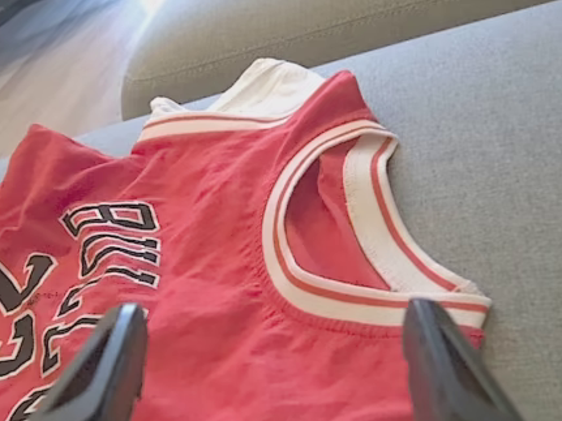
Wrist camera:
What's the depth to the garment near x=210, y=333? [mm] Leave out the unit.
295

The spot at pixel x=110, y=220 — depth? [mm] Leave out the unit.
379

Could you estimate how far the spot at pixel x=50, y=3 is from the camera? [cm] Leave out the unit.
263.9

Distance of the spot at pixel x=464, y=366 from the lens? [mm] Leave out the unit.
92

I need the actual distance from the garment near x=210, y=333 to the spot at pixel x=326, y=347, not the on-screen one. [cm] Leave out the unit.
5.8

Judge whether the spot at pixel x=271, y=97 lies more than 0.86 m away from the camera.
Nope

